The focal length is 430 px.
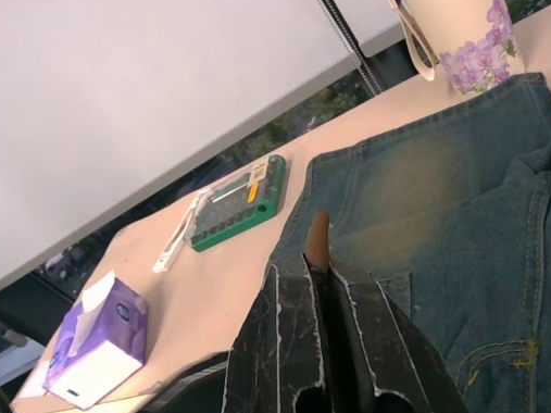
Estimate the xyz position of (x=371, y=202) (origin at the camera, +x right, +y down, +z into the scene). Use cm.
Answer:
(9.5, -0.2, 42.1)

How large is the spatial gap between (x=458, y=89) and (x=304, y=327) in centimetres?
44.3

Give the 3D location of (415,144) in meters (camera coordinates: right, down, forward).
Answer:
(0.144, -0.063, 0.439)

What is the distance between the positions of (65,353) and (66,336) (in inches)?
1.25

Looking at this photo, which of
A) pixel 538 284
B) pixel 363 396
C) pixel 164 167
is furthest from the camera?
pixel 164 167

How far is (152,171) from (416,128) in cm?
66.6

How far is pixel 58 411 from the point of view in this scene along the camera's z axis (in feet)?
1.80

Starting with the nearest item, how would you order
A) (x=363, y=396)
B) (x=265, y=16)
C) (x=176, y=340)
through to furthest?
(x=363, y=396)
(x=176, y=340)
(x=265, y=16)

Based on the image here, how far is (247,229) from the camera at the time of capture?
1.826 ft

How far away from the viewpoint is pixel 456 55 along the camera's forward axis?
0.41 meters

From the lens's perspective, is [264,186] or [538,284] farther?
[264,186]

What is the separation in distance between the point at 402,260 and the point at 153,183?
0.76 meters

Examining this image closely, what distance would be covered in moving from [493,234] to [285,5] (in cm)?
54.1

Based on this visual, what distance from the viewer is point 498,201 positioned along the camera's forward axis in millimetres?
310

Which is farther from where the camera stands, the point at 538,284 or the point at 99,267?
the point at 99,267

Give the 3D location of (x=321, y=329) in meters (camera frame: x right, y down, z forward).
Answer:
(0.007, 0.019, 0.065)

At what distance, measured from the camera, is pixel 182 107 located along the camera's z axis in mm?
854

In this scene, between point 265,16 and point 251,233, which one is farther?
point 265,16

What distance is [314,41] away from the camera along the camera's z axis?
72.2 centimetres

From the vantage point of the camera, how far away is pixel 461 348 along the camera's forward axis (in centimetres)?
25.9

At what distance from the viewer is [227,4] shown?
0.72 metres

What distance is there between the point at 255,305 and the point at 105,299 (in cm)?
47.8

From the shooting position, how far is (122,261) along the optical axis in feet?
2.48
